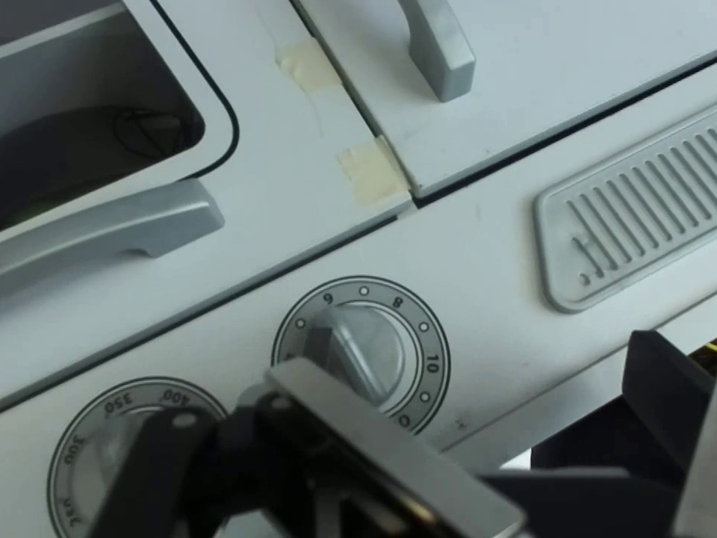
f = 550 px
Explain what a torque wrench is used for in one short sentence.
It tightens bolts to a set amount of torque.
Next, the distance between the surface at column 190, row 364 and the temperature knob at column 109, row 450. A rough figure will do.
3 cm
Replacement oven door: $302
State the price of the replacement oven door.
$302
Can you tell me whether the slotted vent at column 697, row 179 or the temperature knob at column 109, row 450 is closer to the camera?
the temperature knob
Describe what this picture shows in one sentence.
A gripper is held over the front of a white toy-like kitchen unit with grey handles, numbered dials and a slotted grey panel.
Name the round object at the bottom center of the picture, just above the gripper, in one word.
Knob
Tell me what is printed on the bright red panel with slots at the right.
The slotted panel is grey, not red.
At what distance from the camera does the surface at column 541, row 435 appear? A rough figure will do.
17 cm
